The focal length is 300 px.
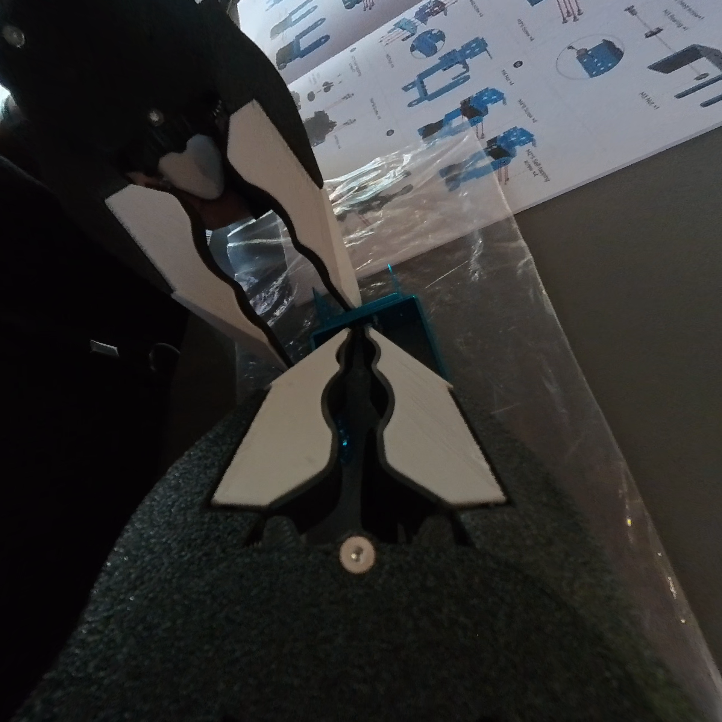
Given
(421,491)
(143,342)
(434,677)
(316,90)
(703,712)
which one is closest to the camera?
(434,677)

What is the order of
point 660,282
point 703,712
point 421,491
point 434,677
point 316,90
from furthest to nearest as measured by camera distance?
point 316,90
point 660,282
point 703,712
point 421,491
point 434,677

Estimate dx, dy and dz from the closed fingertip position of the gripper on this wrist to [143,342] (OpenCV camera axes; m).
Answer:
(-0.145, 0.002, 0.050)

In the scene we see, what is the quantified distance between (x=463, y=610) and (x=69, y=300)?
0.23 meters

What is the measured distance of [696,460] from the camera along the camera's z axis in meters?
0.11

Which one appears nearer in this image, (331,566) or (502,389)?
(331,566)

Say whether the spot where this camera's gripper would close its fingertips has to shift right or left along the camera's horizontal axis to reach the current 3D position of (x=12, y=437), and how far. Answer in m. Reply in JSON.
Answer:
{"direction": "left", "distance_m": 0.160}

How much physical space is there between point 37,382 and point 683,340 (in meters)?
0.30

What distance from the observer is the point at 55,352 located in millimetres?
160

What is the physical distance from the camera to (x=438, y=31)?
21.6 centimetres

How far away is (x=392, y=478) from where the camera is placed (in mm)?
69

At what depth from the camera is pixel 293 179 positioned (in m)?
0.13

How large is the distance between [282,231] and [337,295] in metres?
0.10

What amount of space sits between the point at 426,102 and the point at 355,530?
0.27 metres

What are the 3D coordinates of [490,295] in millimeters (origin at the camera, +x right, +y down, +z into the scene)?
(66, -33, 155)

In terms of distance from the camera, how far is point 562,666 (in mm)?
40

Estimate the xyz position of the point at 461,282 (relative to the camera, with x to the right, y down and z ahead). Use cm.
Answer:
(5.4, -4.2, 16.2)

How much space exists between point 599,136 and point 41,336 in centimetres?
30.9

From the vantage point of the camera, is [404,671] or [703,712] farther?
[703,712]

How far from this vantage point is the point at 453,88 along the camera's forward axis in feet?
0.66

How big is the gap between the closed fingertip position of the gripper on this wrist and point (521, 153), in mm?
140

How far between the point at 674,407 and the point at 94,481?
28.0 centimetres

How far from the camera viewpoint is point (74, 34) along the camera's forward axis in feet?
0.34

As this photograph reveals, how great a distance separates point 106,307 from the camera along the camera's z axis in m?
0.19

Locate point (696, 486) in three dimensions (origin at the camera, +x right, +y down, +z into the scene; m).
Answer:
(0.123, 0.046, 0.111)

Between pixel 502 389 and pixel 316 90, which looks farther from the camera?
pixel 316 90

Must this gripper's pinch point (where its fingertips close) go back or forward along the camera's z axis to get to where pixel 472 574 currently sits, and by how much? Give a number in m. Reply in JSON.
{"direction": "back", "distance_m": 0.103}
